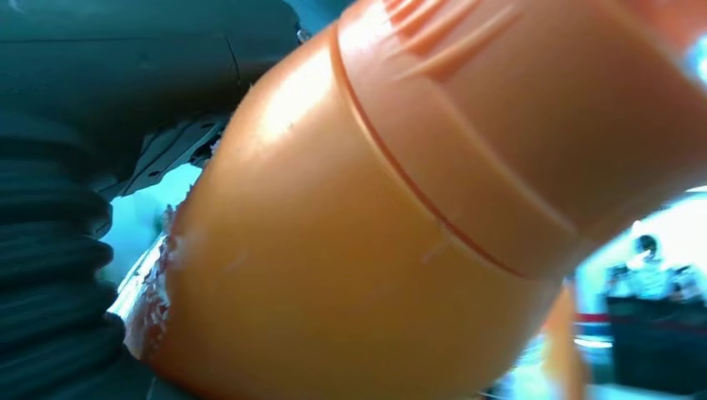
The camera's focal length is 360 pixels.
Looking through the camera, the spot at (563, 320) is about 40.5 centimeters away.
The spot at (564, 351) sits 39.7 centimeters from the camera.
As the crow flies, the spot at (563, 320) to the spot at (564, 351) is 3.3 centimeters.
